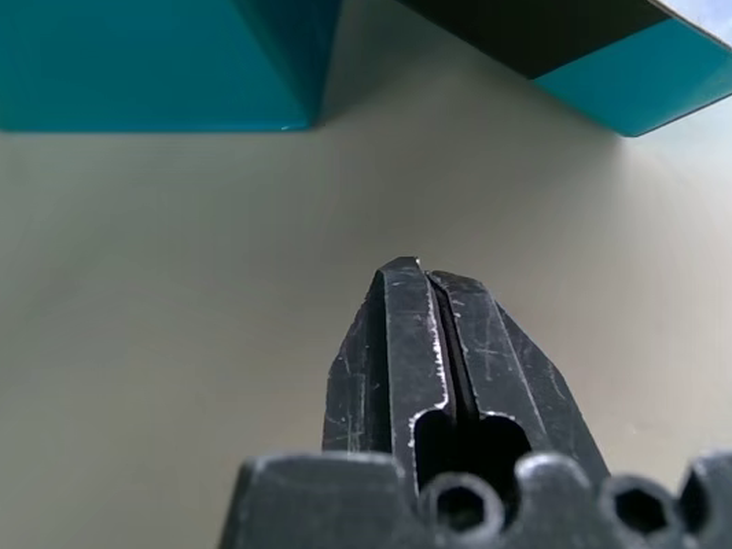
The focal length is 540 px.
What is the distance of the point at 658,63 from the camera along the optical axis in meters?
0.123

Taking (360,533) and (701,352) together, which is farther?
(701,352)

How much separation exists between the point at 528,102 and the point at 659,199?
0.048m

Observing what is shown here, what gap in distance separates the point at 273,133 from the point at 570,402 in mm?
140

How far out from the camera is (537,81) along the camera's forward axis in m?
0.141

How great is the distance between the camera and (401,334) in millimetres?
71

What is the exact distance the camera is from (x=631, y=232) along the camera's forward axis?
0.489 ft

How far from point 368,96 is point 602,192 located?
3.05 inches

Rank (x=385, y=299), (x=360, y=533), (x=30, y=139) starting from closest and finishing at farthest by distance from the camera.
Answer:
1. (x=360, y=533)
2. (x=385, y=299)
3. (x=30, y=139)

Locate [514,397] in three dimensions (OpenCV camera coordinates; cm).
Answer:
(1.7, 1.4, 6.4)

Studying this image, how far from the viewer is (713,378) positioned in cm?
13.3

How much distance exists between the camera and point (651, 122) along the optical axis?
5.78 inches

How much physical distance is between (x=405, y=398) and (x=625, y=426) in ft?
0.315

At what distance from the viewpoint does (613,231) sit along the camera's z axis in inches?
5.91

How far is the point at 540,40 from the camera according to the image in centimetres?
12.5

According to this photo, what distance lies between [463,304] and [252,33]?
0.094 metres

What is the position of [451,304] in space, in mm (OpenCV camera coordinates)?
(12, 4, 78)

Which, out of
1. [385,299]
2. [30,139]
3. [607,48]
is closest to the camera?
[385,299]

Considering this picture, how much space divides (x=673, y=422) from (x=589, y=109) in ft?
0.278

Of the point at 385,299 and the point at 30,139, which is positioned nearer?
the point at 385,299

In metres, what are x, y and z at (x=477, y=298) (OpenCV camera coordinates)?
(0.016, 0.003, 0.079)

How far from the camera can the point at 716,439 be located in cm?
12.9

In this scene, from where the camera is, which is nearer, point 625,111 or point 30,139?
point 625,111
